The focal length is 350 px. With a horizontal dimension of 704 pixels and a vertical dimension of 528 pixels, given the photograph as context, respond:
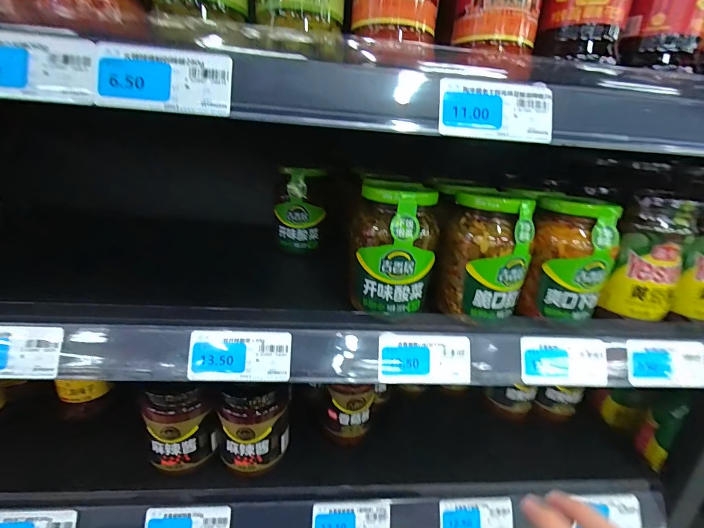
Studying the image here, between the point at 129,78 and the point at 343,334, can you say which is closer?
the point at 129,78

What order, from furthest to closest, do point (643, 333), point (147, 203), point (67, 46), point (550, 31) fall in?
1. point (147, 203)
2. point (643, 333)
3. point (550, 31)
4. point (67, 46)

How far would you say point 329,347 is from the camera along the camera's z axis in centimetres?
28.9

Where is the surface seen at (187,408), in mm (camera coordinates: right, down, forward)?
(-165, 145, 348)

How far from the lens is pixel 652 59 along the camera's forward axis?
0.885ft

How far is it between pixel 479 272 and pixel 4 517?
487mm

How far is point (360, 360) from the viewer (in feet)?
0.956

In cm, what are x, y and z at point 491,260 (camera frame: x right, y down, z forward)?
(11.5, -0.3, 28.5)

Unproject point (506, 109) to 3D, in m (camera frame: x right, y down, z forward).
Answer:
(0.105, -0.105, 0.236)

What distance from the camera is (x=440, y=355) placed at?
0.980 ft

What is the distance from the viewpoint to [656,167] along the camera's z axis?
475mm

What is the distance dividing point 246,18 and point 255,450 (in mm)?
376

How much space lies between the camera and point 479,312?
30.4 centimetres

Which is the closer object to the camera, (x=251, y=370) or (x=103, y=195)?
(x=251, y=370)

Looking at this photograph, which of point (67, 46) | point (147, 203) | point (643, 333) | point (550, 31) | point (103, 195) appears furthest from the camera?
point (147, 203)

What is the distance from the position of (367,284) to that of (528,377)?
163mm

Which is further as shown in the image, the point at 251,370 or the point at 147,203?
the point at 147,203

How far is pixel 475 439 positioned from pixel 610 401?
8.00 inches

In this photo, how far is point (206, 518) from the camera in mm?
344

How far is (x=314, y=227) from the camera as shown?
17.84 inches

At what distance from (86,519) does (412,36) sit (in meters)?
0.506

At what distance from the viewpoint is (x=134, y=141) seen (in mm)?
415

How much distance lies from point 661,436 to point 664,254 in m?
0.264
